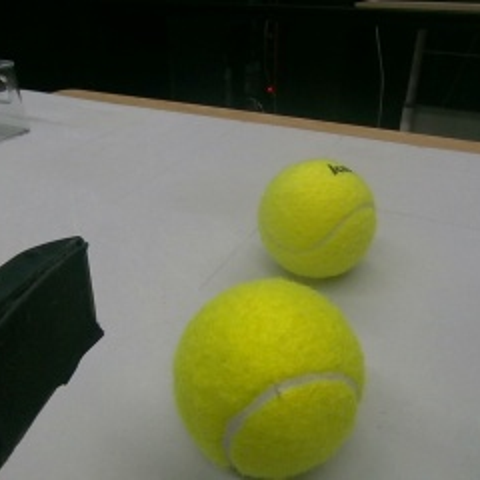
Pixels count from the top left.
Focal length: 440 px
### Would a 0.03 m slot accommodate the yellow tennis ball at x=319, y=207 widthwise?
no

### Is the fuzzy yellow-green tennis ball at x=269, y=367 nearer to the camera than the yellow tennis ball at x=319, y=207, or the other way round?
fuzzy yellow-green tennis ball

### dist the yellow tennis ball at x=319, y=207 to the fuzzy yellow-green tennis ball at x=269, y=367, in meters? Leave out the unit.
0.107

